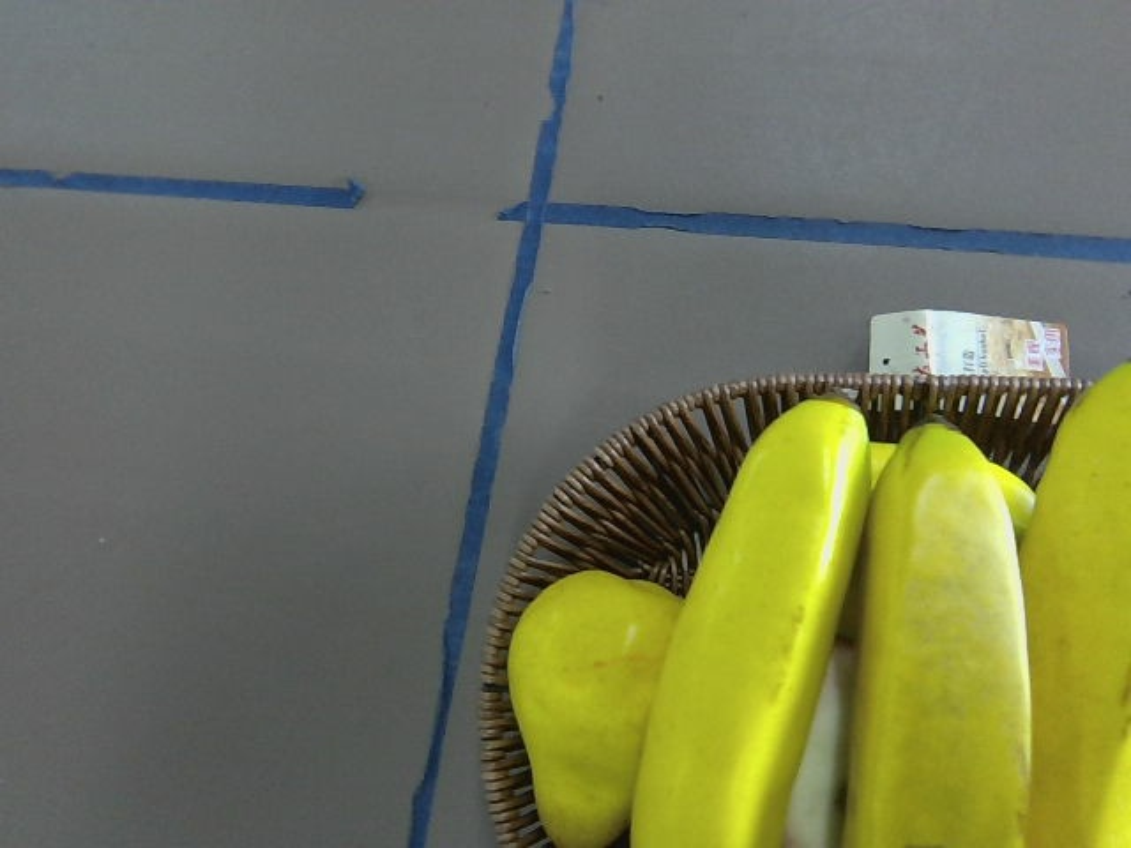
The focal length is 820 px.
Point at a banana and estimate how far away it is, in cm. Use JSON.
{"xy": [751, 636], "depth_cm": 21.5}
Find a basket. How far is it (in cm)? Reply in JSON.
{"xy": [633, 513], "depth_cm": 31.7}
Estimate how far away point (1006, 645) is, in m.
0.202
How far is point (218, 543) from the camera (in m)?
0.375
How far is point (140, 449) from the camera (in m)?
0.393
